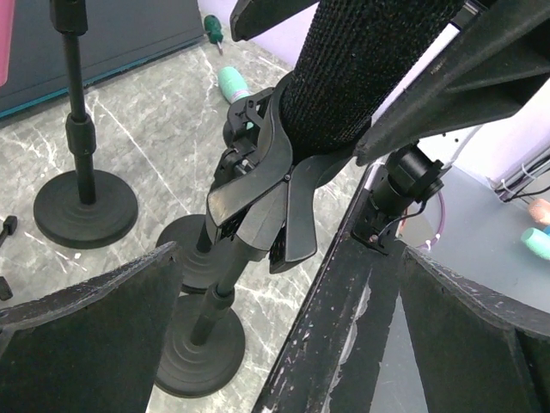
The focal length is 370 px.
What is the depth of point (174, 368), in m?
0.38
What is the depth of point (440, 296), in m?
0.10
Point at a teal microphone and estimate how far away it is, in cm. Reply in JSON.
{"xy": [540, 243], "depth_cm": 72.9}
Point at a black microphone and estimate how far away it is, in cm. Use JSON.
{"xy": [370, 38], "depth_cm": 11.5}
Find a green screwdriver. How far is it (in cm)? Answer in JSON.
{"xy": [213, 27], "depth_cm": 74.2}
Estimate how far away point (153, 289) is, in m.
0.12
